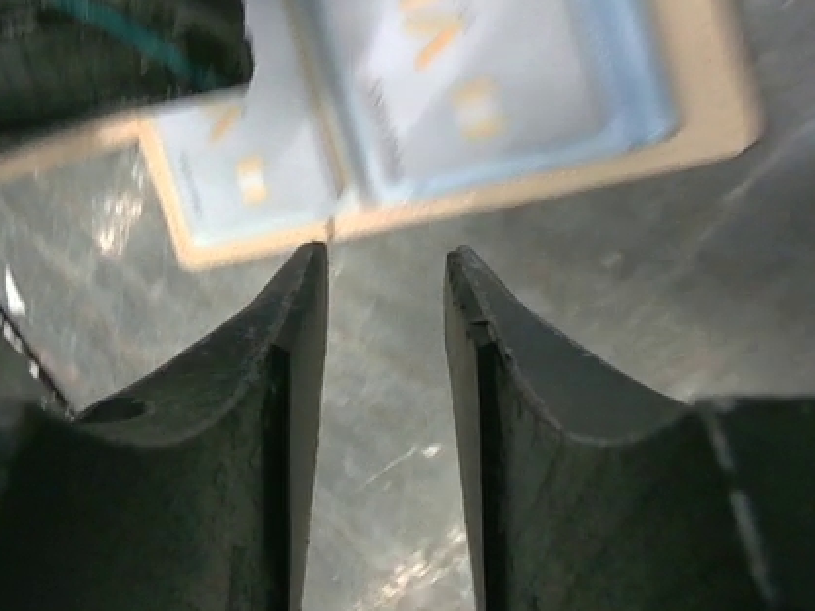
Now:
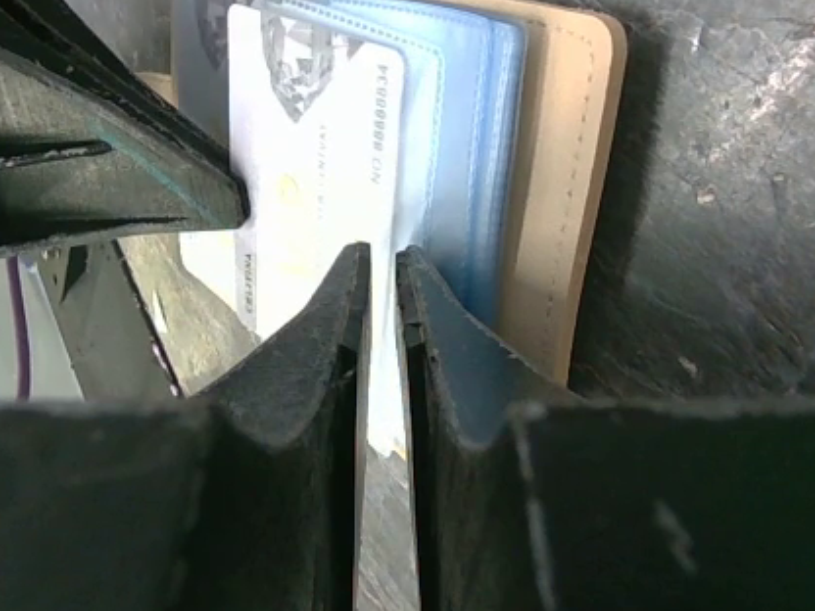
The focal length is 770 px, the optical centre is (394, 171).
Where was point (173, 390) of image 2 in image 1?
[34, 369]
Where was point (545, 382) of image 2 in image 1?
on the gripper
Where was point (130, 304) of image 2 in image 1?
out of view
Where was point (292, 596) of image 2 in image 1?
on the gripper
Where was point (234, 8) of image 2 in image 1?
moved
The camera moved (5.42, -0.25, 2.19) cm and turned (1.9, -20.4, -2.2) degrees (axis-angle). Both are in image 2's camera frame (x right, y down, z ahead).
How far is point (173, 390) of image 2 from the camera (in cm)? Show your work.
Match in image 1: (34, 369)
Lens distortion: small
With the camera's turn undone = (34, 369) rotated by (-1.9, 20.4, 2.2) degrees = (323, 369)
Parallax in x = 323 − 173 = 150 px
Pixels from centre = 323 − 394 = -71 px
Depth = (focal length × move right − pixels from centre × move ahead) / parallax = (770 × 5.42 − (-71) × 2.19) / 150 = (4173.4 − (-155.49)) / 150 = 4328.89 / 150 = 28.9 cm
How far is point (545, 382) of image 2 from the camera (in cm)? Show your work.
Match in image 1: it moves with the camera, so can't triangulate
Depth ≈ 8.2 cm
